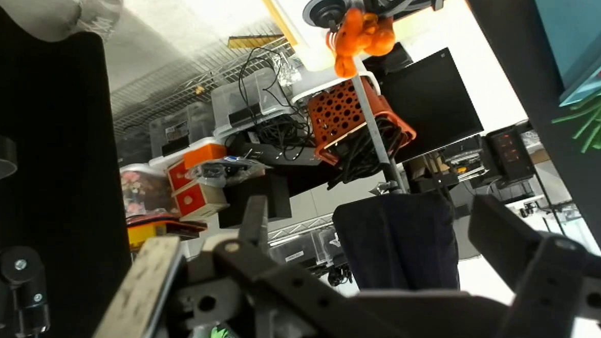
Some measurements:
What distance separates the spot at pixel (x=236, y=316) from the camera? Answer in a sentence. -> It's 10.5 cm away.
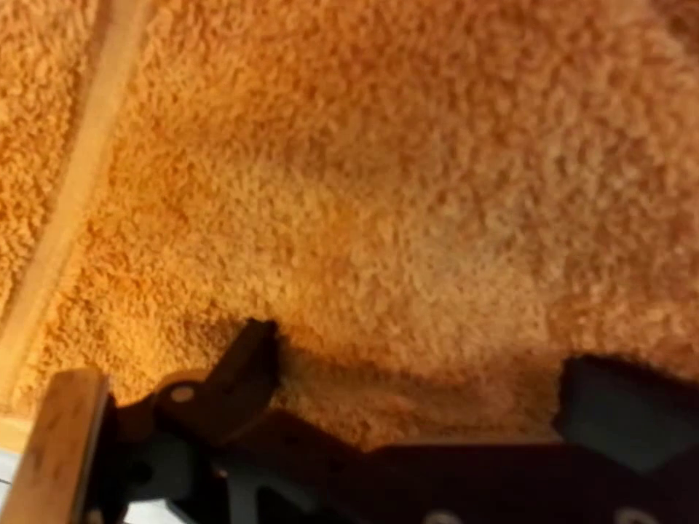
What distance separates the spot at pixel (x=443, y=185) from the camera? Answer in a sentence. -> It's 12.3 cm away.
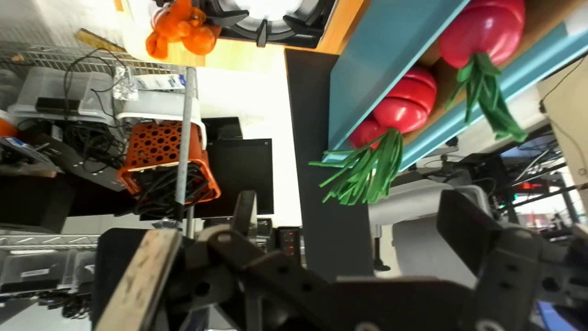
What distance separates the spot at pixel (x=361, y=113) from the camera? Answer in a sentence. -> It's 28.9 cm away.
